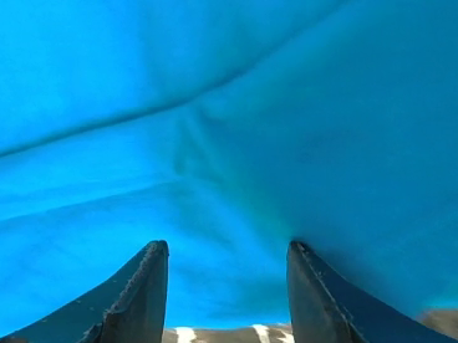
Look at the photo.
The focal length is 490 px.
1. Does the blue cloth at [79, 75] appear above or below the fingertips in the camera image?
above
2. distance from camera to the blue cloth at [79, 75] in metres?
0.179
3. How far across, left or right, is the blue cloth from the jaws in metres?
left: 0.054
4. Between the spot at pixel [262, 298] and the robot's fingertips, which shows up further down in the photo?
the spot at pixel [262, 298]
